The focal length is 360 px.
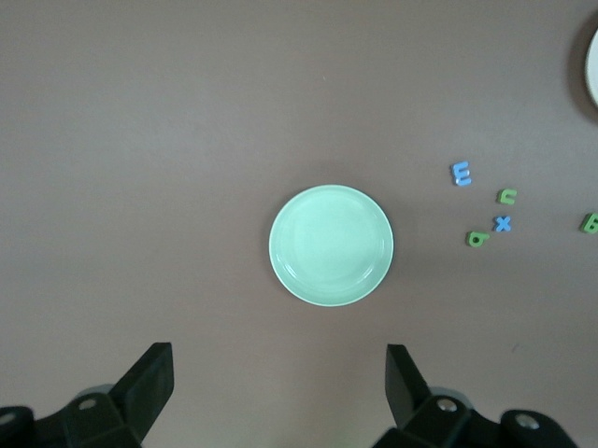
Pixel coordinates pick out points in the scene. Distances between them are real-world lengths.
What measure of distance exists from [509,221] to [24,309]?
33.42 inches

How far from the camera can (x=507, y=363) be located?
64.3 centimetres

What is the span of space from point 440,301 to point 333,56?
44.2 cm

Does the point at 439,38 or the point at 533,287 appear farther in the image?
the point at 533,287

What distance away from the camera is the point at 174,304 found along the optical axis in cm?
62.8

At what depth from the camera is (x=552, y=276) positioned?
61.7 cm

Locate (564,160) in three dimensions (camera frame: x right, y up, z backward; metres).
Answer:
(0.429, 0.111, -0.585)

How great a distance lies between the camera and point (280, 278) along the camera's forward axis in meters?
0.59

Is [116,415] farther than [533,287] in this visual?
No

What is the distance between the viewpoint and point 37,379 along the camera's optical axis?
0.65 metres

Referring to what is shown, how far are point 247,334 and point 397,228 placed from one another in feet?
1.05

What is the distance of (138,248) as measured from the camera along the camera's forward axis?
2.009ft

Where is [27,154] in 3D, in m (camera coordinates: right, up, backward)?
(-0.449, 0.120, -0.587)

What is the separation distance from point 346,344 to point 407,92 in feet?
1.43

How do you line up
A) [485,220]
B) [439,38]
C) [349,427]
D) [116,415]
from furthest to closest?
[349,427], [485,220], [439,38], [116,415]

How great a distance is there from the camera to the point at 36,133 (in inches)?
22.87

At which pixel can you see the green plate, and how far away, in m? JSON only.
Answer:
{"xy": [332, 245], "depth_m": 0.605}

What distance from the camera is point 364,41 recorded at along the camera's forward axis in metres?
0.56
